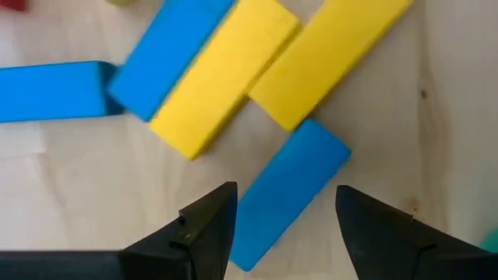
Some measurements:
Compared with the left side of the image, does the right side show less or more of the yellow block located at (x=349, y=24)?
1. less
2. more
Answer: 2
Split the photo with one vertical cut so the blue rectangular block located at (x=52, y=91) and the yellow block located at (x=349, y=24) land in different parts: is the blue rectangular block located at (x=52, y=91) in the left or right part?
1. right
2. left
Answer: 2
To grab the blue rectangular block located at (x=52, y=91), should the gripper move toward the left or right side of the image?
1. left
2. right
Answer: 1
